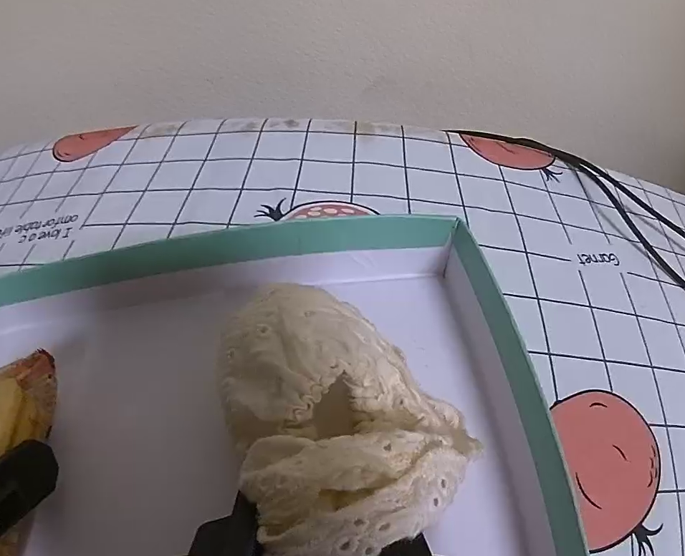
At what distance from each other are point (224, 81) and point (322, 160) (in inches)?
5.39

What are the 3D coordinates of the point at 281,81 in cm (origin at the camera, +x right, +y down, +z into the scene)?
(-4.3, -15.3, 31.4)

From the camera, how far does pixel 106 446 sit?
12.8 cm

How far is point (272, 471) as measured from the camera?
83 millimetres

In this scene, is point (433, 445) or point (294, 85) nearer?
point (433, 445)

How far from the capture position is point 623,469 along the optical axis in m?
0.13

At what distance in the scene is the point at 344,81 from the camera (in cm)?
31.2

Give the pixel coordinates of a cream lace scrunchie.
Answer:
(337, 439)

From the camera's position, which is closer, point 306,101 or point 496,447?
point 496,447

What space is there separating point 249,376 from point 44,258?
0.17 metres

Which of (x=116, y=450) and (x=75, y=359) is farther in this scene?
(x=75, y=359)

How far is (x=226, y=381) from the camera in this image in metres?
0.11

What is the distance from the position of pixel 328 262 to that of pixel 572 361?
0.356 feet

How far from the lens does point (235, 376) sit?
0.11m

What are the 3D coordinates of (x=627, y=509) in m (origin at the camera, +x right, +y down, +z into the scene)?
(0.109, 0.077, 0.121)

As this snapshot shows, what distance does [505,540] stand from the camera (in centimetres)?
11.3

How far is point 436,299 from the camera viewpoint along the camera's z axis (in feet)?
0.58

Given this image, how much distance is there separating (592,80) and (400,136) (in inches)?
6.68
